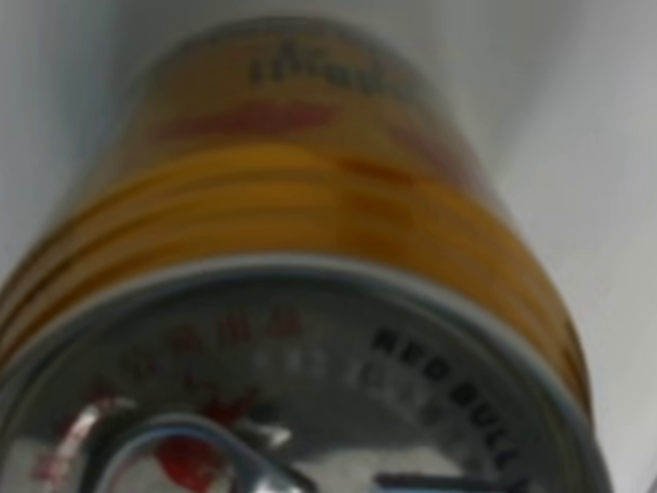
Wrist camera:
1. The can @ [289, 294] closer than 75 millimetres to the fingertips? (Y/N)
Y
